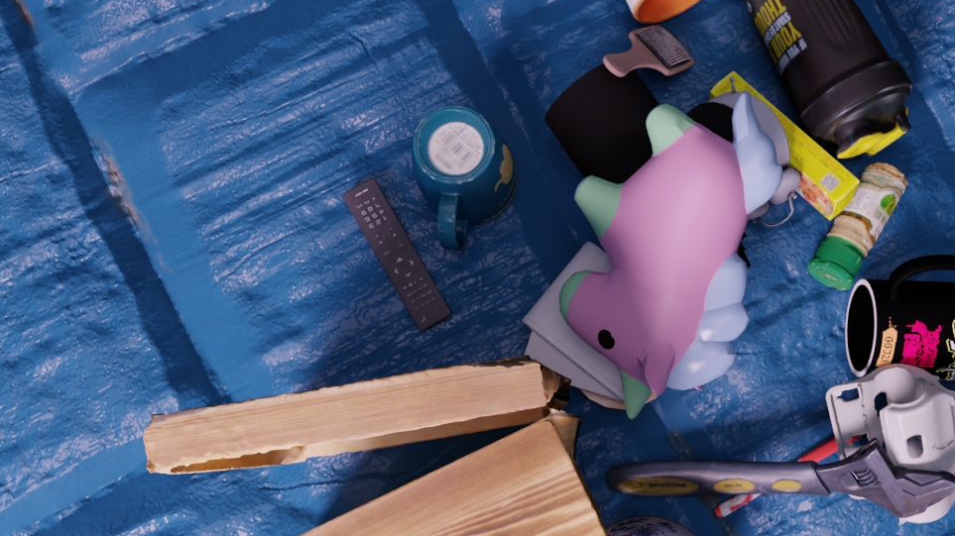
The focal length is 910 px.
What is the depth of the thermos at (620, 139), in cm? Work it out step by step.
Edges: (576, 167), (731, 108)
Real size across the view ≈ 13.7 cm
Size in the image = √((731 - 576)² + (167 - 108)²) = 166 px
Depth = focal length · real size / size in the image = 910 · 13.7 / 166 = 75.1 cm
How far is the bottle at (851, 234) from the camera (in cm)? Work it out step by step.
Edges: (891, 164), (824, 285)
Real size across the view ≈ 11.9 cm
Size in the image = √((891 - 824)² + (285 - 164)²) = 138 px
Depth = focal length · real size / size in the image = 910 · 11.9 / 138 = 78.5 cm
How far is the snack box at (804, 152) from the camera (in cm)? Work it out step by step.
Edges: (715, 84), (848, 203)
Real size across the view ≈ 15.2 cm
Size in the image = √((848 - 715)² + (203 - 84)²) = 178 px
Depth = focal length · real size / size in the image = 910 · 15.2 / 178 = 77.7 cm
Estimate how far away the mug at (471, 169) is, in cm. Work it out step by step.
Edges: (459, 106), (459, 249)
Real size across the view ≈ 11.7 cm
Size in the image = 249 - 106 = 143 px
Depth = focal length · real size / size in the image = 910 · 11.7 / 143 = 74.5 cm
